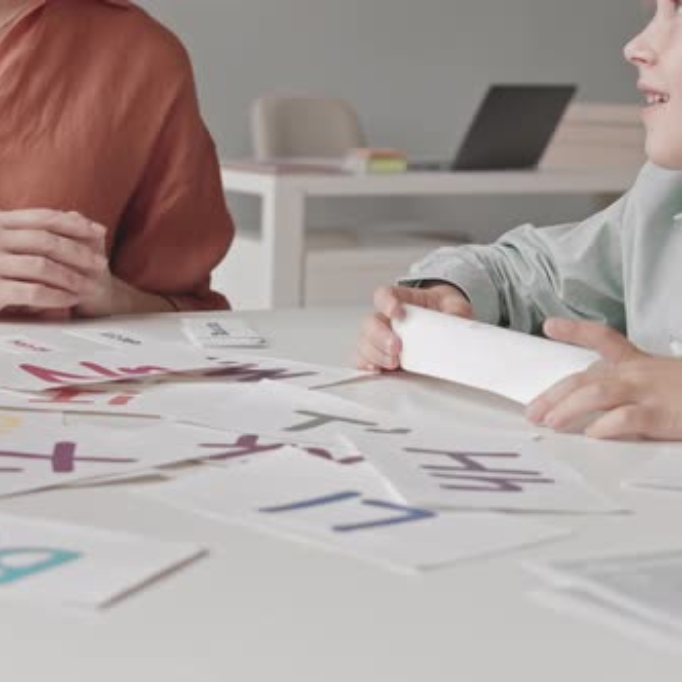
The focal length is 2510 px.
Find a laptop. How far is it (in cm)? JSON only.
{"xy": [510, 128], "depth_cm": 461.2}
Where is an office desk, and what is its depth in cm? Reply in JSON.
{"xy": [294, 192], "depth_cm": 434.3}
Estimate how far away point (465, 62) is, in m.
5.986
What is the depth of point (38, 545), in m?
1.909
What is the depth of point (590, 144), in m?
5.216
